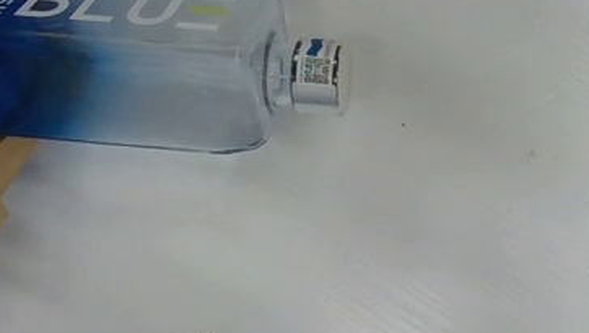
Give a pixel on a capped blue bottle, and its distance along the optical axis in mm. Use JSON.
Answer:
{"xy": [100, 59], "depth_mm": 324}

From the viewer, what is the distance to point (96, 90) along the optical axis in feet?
1.096

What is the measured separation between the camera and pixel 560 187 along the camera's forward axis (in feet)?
1.205

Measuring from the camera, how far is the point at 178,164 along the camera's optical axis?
42.4cm

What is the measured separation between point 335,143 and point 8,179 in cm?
16.6

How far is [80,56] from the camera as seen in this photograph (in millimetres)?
326

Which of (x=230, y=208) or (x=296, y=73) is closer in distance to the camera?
(x=296, y=73)

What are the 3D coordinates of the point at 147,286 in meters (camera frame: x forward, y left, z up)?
(0.425, 0.084, -0.071)

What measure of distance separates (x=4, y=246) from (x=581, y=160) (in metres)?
0.339

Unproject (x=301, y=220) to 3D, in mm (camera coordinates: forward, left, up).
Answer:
(404, -5, -31)

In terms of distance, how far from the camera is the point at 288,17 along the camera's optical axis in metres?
0.412

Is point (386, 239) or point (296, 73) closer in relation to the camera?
point (296, 73)

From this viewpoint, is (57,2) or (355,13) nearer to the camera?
(57,2)

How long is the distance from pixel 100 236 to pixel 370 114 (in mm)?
173

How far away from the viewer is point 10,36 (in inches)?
13.09

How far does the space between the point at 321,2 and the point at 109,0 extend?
119mm

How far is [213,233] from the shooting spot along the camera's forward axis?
41.7 cm

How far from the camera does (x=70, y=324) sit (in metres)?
0.436
